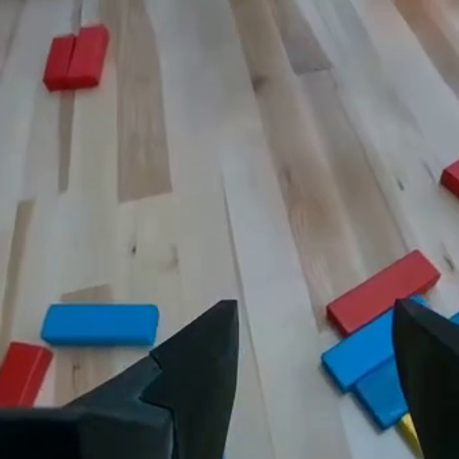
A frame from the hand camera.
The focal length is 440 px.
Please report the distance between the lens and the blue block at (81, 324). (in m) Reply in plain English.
Measured from the camera, the blue block at (81, 324) is 0.290 m away.
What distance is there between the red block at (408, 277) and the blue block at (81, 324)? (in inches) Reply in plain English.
A straight line from the red block at (408, 277) to the blue block at (81, 324) would be 8.6 in long.
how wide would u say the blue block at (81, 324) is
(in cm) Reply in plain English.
The true width of the blue block at (81, 324) is 2.7 cm.
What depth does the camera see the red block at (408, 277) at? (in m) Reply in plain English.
Along the camera's viewing axis, the red block at (408, 277) is 0.290 m out.
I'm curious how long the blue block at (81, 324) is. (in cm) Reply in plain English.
The overall length of the blue block at (81, 324) works out to 7.7 cm.
